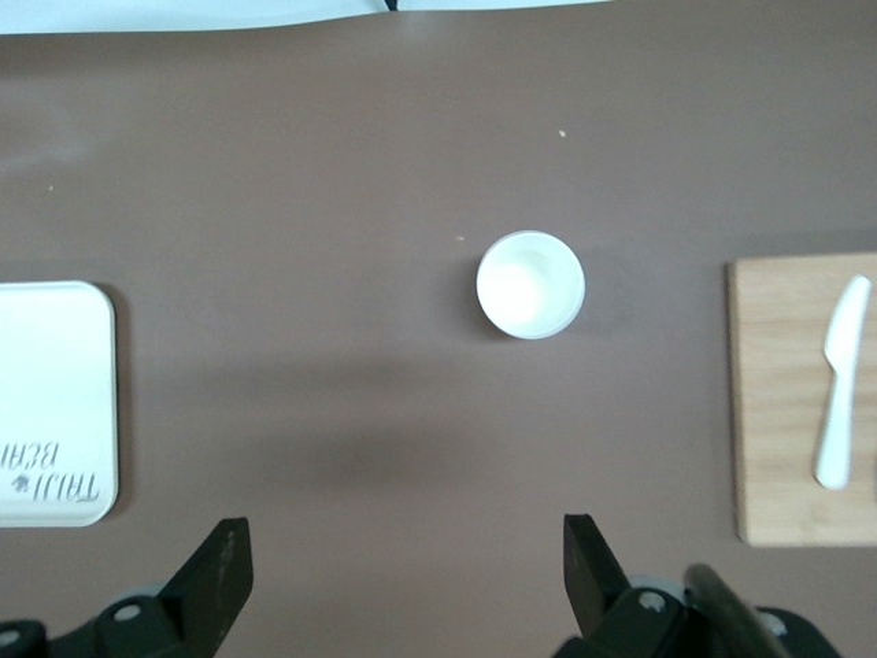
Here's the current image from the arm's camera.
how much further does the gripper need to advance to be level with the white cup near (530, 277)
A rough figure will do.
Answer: 0.30m along the approach axis.
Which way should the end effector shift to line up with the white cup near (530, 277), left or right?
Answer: Right for the white cup near (530, 277).
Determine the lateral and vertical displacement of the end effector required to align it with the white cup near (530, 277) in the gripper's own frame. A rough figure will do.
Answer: Go 0.09m to the right and 0.07m up.
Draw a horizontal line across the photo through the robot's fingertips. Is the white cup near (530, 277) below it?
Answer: No.
